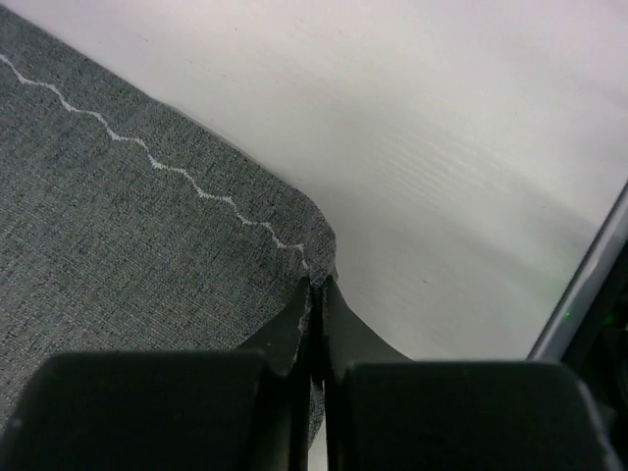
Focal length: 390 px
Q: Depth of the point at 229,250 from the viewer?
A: about 0.157 metres
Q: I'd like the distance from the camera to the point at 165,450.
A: about 0.030 metres
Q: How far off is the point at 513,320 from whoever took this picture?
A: about 0.165 metres
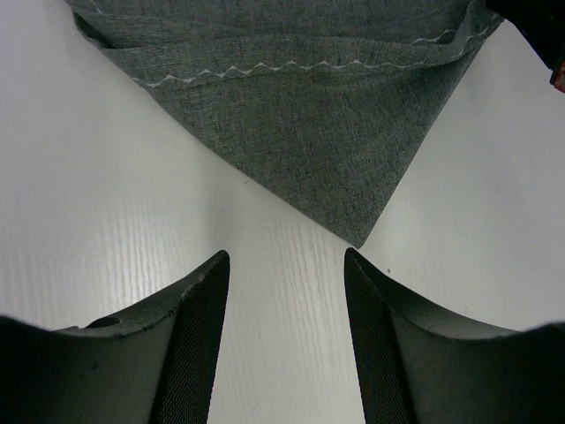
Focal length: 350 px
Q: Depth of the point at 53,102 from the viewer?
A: about 0.221 metres
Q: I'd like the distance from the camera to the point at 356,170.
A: about 0.259 metres
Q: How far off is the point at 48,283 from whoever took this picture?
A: about 0.223 metres
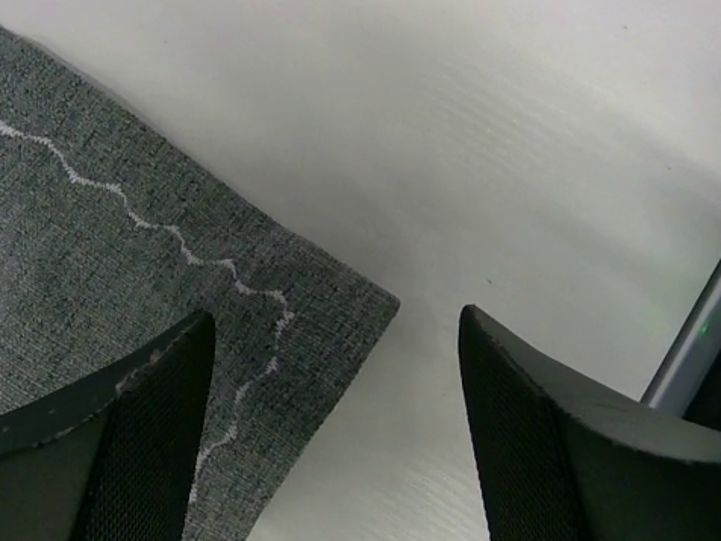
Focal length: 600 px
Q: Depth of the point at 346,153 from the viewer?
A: about 0.169 metres
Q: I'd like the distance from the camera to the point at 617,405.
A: about 0.092 metres
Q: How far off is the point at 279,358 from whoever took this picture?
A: about 0.163 metres
